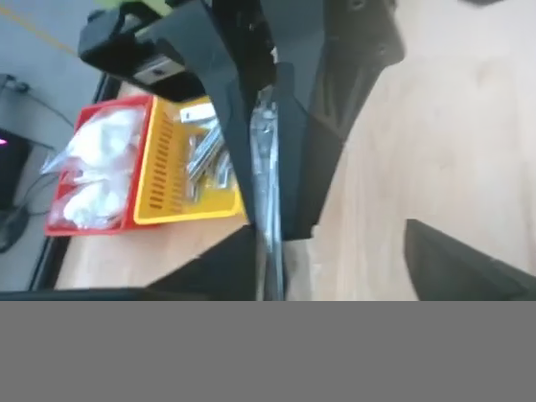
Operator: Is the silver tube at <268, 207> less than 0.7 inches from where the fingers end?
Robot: no
